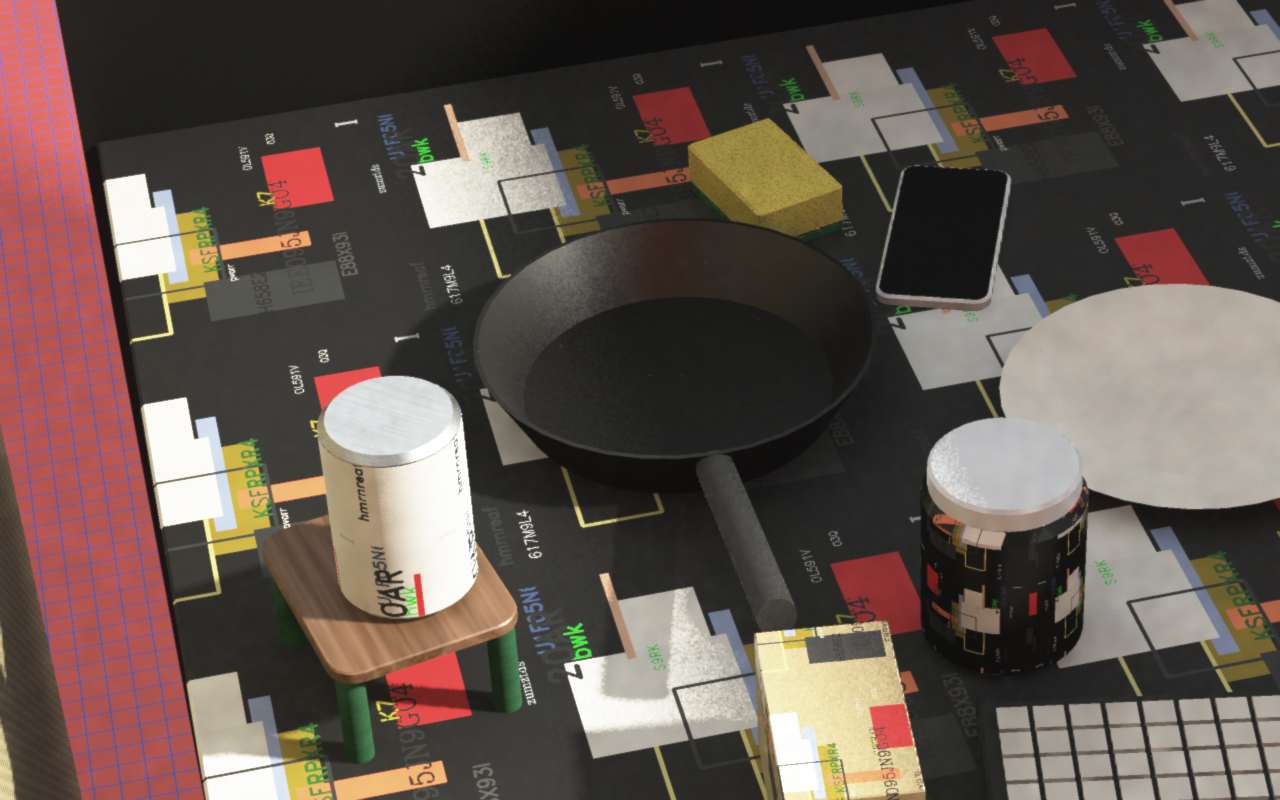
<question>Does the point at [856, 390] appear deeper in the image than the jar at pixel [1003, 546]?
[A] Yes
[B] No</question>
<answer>[A]</answer>
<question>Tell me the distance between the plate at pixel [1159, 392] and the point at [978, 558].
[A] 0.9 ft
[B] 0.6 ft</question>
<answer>[A]</answer>
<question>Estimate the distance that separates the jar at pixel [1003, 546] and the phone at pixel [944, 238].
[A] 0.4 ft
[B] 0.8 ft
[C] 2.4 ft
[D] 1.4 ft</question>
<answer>[D]</answer>
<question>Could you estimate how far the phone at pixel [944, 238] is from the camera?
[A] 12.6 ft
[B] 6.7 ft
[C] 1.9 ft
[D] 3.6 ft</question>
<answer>[B]</answer>
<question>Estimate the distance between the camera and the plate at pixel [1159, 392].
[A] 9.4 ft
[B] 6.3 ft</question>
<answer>[B]</answer>
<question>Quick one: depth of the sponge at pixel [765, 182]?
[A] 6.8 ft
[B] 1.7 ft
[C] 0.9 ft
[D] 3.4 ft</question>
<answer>[A]</answer>
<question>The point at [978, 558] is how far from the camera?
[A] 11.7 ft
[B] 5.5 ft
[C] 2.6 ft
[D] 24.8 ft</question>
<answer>[B]</answer>
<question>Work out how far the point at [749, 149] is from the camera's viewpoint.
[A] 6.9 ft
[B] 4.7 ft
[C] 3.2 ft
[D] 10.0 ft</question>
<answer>[A]</answer>
